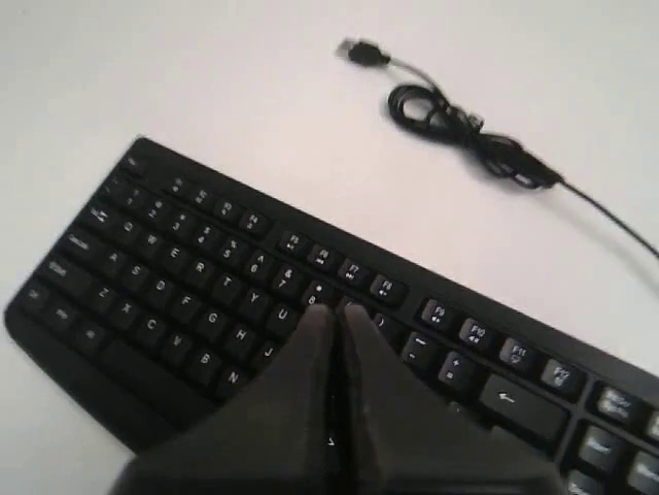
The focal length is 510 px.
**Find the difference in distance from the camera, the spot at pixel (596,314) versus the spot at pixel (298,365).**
About 171 mm.

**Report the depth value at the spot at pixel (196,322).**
About 268 mm from the camera.

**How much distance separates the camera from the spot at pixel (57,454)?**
Depth: 271 mm.

